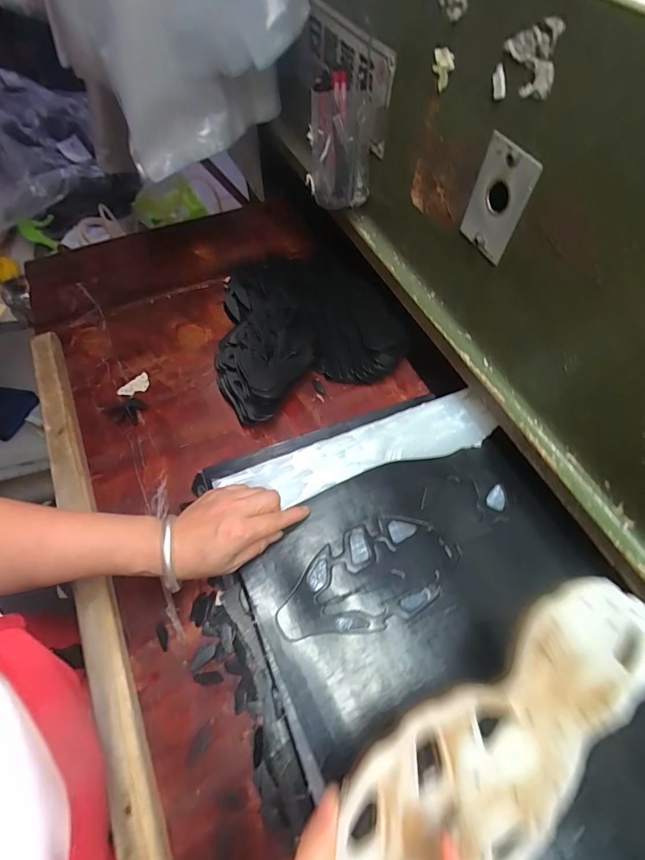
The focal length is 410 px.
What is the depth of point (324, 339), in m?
0.573
